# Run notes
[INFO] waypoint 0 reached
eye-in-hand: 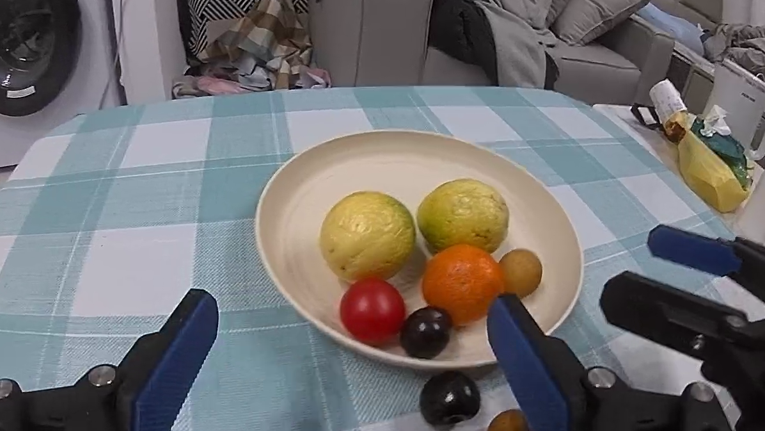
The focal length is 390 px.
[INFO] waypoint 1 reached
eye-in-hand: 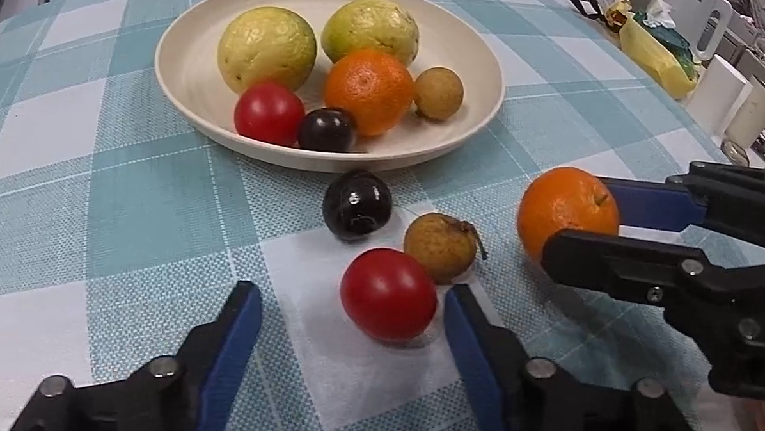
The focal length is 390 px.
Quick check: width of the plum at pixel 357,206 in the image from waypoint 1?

~2.7 cm.

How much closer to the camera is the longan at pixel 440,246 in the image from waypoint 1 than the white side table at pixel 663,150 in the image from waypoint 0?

46.3 cm.

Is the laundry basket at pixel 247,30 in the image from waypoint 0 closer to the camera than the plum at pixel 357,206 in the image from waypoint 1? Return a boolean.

False

